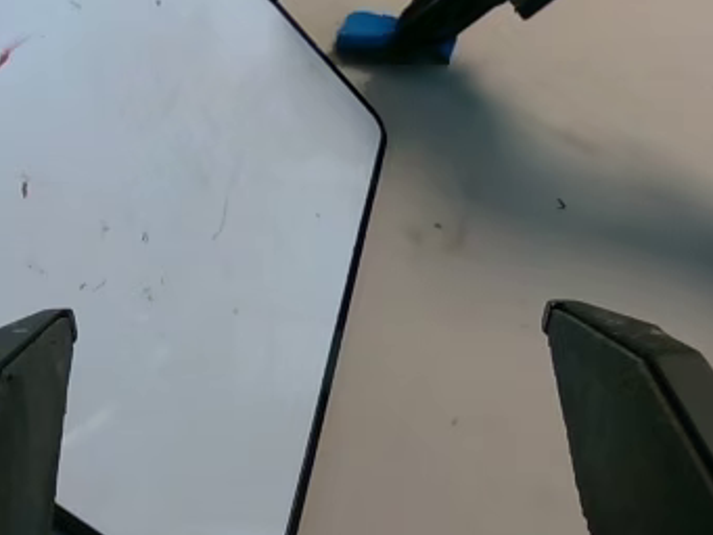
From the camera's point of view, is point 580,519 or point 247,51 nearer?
point 580,519

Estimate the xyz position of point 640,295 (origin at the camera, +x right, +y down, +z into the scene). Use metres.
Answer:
(0.131, 0.014, 0.403)

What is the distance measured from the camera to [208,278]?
30.3cm

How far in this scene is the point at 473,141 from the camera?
0.478 metres

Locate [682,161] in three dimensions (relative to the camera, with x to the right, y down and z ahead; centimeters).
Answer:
(18.2, -5.9, 49.1)

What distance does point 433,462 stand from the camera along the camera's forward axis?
311 millimetres

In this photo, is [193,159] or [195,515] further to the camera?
[193,159]

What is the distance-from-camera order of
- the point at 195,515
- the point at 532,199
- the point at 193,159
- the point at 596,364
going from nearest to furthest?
the point at 596,364 < the point at 195,515 < the point at 193,159 < the point at 532,199

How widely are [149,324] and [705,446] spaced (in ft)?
0.698

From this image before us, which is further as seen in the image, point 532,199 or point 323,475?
point 532,199

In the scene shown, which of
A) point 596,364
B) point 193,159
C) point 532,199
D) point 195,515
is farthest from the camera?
point 532,199

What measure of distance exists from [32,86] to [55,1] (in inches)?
1.86

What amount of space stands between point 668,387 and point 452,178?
36.2 cm

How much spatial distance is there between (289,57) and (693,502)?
366 millimetres

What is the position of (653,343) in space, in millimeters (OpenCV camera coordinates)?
(34, 9, 99)

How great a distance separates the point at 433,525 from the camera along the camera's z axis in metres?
0.291

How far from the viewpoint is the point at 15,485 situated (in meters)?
0.093

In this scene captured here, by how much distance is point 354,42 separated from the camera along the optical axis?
1.698 feet

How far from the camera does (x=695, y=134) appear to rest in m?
0.514

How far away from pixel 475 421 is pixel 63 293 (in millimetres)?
168

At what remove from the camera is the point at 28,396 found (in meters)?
0.101

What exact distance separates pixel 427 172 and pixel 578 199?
0.260 ft

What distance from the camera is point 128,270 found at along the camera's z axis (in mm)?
274
